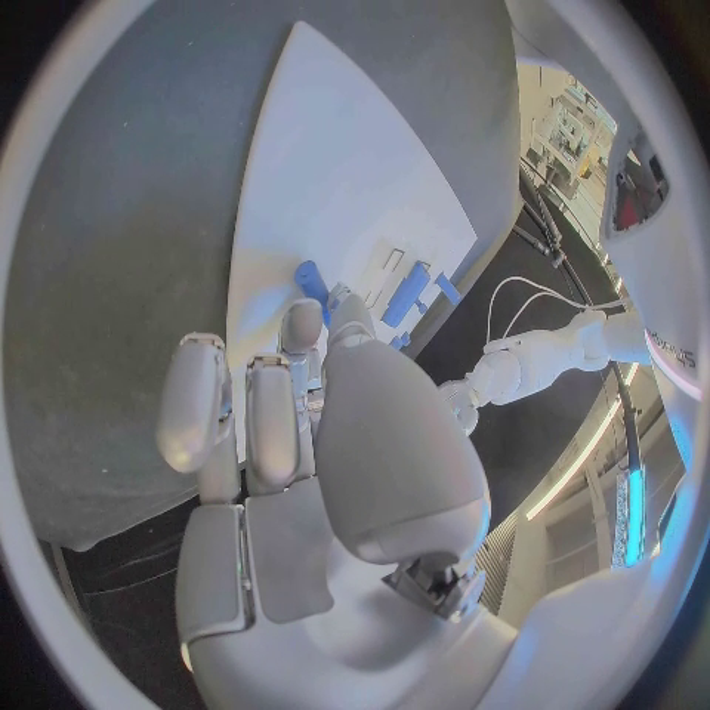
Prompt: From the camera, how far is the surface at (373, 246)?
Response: From the viewpoint of this photo, the surface at (373, 246) is 14.8 centimeters away.

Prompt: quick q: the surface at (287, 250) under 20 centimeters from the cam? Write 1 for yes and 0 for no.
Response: 1

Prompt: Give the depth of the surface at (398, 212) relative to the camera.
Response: Measured from the camera, the surface at (398, 212) is 13.9 centimeters away.

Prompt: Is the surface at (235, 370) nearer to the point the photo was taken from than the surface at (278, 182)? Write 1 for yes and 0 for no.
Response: 0

